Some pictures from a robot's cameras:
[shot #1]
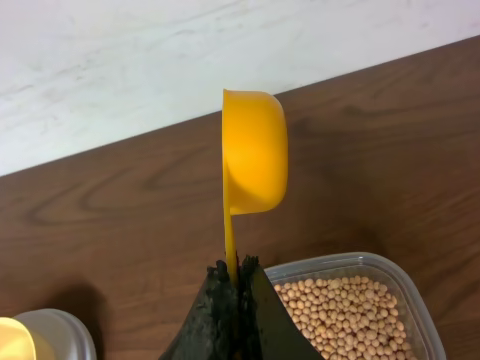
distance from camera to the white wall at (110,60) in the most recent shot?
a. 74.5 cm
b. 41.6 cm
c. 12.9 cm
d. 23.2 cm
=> b
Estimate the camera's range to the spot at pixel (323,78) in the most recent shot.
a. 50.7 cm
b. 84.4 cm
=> a
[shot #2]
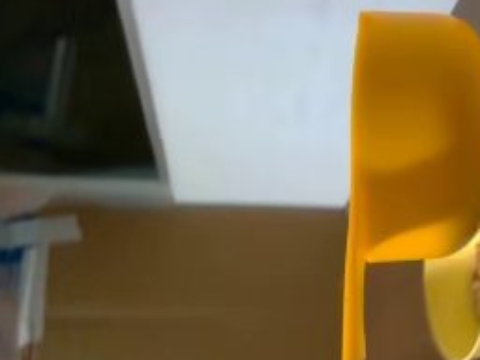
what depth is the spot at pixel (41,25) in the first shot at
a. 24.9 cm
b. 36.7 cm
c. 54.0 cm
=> b
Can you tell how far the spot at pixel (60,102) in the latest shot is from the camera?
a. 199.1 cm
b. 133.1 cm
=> b
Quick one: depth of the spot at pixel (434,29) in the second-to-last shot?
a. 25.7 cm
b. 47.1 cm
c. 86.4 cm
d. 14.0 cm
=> b
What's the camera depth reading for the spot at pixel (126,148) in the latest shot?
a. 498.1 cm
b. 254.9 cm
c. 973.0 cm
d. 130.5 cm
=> d
